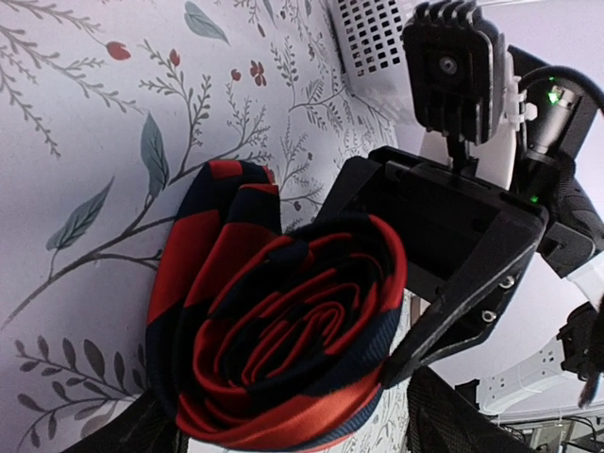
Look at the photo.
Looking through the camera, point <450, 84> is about 0.11 meters away.
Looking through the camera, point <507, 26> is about 0.49 meters away.
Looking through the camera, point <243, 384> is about 0.07 meters away.
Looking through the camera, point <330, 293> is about 0.09 meters away.
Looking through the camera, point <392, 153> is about 0.17 meters away.
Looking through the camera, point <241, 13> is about 0.16 meters away.
